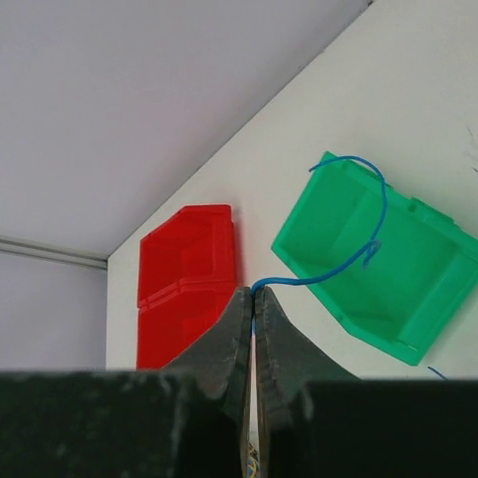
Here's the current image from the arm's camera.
Q1. What's the overall length of the green bin, in cm? Round it. Just the number.
A1. 18

Q2. Can the hand, opened 5 centimetres, get around the green bin? Answer yes or no.
A2. No.

Q3. How far away from the viewer does the green bin sit, in cm? Round it. Just the number.
A3. 43

